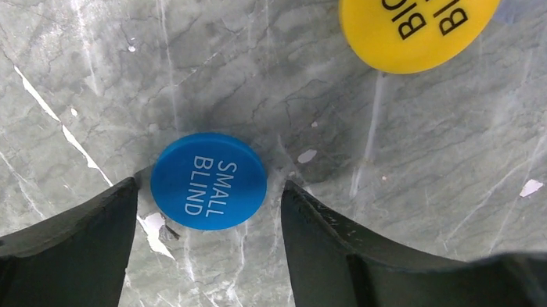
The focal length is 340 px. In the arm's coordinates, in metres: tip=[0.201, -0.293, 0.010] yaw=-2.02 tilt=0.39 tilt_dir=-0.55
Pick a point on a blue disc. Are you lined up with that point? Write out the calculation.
Blue disc: at (209, 174)
Spot straight below the gripper: (209, 184)
Error right in the image ≈ 0.000 m
Error up in the image ≈ 0.008 m
Image right, in the arm's axes = (cos(yaw), sin(yaw)) = (cos(-2.02), sin(-2.02)) = (-0.434, -0.901)
Image up, in the arm's axes = (-sin(yaw), cos(yaw)) = (0.901, -0.434)
Move = error right × image right + error up × image up = 0.000 × (-0.434, -0.901) + 0.008 × (0.901, -0.434) = (0.007, -0.003) m
New position = tip + move = (0.201, -0.293) + (0.007, -0.003) = (0.208, -0.296) m
Distance to move = √(0.007² + (-0.003)²) = 0.008 m
Lined up (within 0.02 m)? 0.008 < 0.02, so yes
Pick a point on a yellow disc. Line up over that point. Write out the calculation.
Yellow disc: at (419, 0)
Spot straight below the gripper: (209, 184)
Error right in the image ≈ 0.068 m
Error up in the image ≈ 0.076 m
Image right, in the arm's axes = (cos(yaw), sin(yaw)) = (cos(-2.02), sin(-2.02)) = (-0.434, -0.901)
Image up, in the arm's axes = (-sin(yaw), cos(yaw)) = (0.901, -0.434)
Move = error right × image right + error up × image up = 0.068 × (-0.434, -0.901) + 0.076 × (0.901, -0.434) = (0.039, -0.094) m
New position = tip + move = (0.201, -0.293) + (0.039, -0.094) = (0.240, -0.387) m
Distance to move = √(0.039² + (-0.094)²) = 0.102 m
Lined up before moving (within 0.02 m)? 0.102 ≥ 0.02, so no
